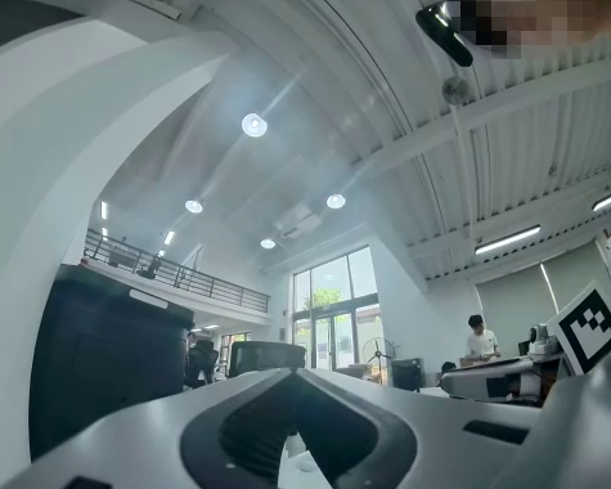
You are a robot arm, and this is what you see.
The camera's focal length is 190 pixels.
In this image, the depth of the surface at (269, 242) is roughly 693 centimetres.
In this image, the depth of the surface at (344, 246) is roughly 678 centimetres.
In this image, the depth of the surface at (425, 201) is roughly 226 centimetres.
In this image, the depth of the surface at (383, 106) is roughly 140 centimetres.
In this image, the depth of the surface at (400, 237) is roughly 290 centimetres.
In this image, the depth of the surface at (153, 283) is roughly 468 centimetres.
